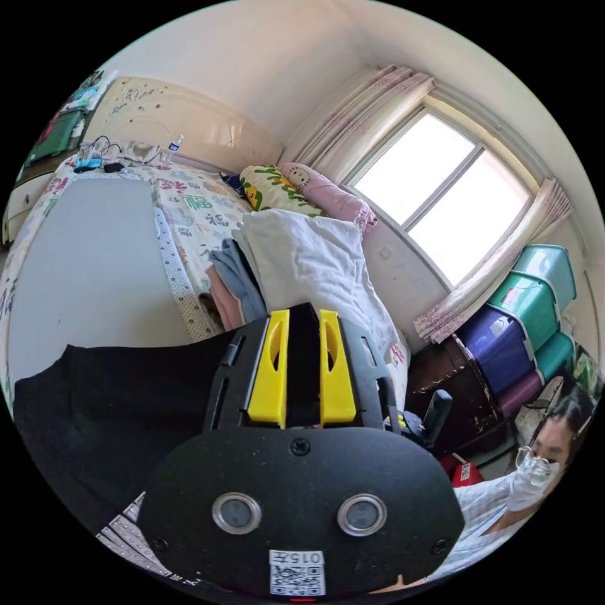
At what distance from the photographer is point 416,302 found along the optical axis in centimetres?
128.9

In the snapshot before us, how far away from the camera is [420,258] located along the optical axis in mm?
1226

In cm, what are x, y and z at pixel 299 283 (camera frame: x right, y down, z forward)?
(-0.9, -4.0, 29.0)

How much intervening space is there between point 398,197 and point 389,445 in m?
1.914

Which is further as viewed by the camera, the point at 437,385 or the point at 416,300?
the point at 416,300

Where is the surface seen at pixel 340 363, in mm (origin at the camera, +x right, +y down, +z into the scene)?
(17, 26, 80)

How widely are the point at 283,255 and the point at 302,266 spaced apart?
0.039m

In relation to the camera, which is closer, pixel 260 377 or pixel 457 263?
pixel 260 377

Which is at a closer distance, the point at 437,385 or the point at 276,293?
the point at 276,293

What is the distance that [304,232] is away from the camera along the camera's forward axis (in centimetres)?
32.1

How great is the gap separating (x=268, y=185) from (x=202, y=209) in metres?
0.570

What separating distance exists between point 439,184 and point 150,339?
210.8 cm

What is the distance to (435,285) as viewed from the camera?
119.1 cm

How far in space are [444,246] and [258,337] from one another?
1.782 m

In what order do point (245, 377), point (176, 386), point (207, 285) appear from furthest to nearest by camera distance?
point (207, 285) > point (176, 386) > point (245, 377)

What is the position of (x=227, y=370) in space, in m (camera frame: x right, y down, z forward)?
(-0.037, 0.029, 0.075)

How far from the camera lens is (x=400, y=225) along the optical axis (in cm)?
140.3

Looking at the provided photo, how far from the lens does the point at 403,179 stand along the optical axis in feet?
4.180

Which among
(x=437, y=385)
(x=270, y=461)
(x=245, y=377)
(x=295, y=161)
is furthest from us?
(x=295, y=161)

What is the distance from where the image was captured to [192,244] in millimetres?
475

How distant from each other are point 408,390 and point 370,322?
87.5 centimetres

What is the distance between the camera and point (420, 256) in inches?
48.14

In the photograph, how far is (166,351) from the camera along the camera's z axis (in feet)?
0.765
